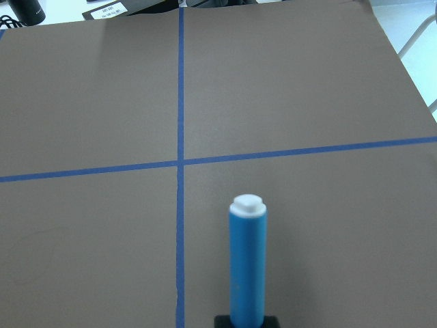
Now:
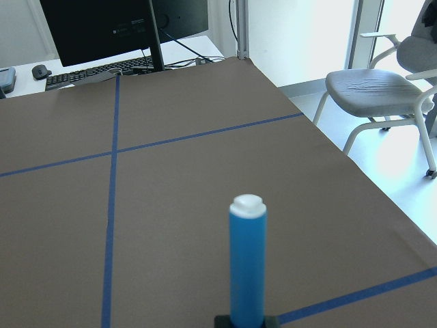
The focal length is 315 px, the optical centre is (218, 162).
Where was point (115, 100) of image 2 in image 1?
[179, 56]
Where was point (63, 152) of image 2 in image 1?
[116, 146]
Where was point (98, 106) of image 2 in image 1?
[157, 63]
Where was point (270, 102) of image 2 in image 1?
[396, 101]
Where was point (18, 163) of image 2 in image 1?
[62, 156]
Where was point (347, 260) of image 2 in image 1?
out of view
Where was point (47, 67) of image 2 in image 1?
out of view
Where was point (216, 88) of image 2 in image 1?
[317, 55]
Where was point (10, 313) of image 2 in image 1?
out of view
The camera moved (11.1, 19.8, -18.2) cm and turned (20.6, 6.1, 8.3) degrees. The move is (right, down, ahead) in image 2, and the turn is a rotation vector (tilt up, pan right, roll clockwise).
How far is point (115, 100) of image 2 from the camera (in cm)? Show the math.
Match in image 1: (179, 56)
Lens distortion: small
With the camera's turn undone = (179, 56) rotated by (-20.6, -6.1, -8.3) degrees = (140, 181)
Disparity in y = 181 - 100 = 81 px
Pixels from centre = 181 - 162 = 19 px
Depth = (focal length * move down - pixels from centre * move ahead) / disparity = (315 * 19.8 - 19 * (-18.2)) / 81 = (6237 - (-345.8)) / 81 = 6582.8 / 81 = 81.3 cm
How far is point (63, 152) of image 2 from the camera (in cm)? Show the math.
Match in image 1: (116, 146)
Lens distortion: small
With the camera's turn undone = (116, 146) rotated by (-20.6, -6.1, -8.3) degrees = (77, 284)
Disparity in y = 284 - 152 = 132 px
Pixels from centre = 284 - 162 = 122 px
Depth = (focal length * move down - pixels from centre * move ahead) / disparity = (315 * 19.8 - 122 * (-18.2)) / 132 = (6237 - (-2220.4)) / 132 = 8457.4 / 132 = 64.1 cm
